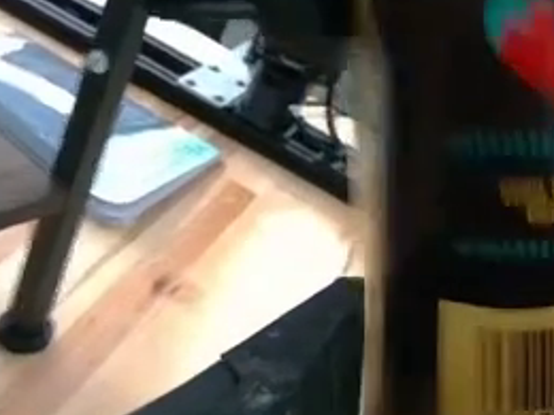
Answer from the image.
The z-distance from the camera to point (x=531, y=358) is 87 millimetres.
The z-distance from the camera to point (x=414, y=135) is 91 millimetres.
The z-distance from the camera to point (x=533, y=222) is 85 millimetres.
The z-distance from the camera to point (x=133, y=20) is 316 millimetres.
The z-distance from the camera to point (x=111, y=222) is 528 millimetres.
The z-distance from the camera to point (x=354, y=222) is 650 millimetres.
